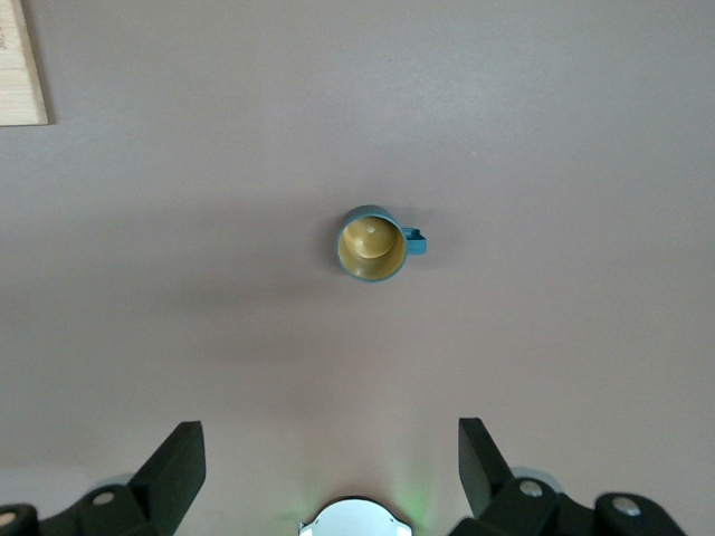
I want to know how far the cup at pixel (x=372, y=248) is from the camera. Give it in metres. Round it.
About 0.59 m from the camera.

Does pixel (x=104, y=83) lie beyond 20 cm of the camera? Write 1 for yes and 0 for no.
1

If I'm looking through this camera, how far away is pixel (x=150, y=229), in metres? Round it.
Maybe 0.59 m.

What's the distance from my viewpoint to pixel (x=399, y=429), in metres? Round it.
Somewhere near 0.68 m.

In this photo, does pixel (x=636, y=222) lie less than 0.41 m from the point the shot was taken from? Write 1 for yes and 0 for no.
0

